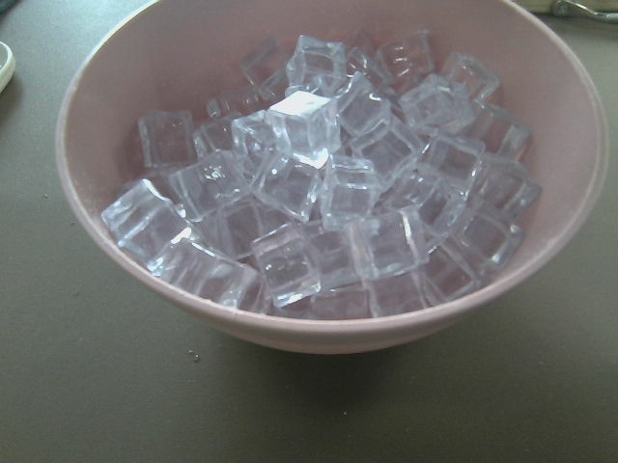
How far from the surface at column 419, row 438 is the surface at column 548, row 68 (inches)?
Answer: ~6.8in.
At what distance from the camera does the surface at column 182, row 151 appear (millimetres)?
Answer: ~210mm.
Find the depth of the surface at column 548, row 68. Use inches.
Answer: ~7.9in.
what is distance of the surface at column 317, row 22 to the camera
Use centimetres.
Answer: ~23.9cm.
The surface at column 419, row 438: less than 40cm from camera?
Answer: Yes.
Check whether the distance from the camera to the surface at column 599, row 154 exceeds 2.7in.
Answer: Yes.
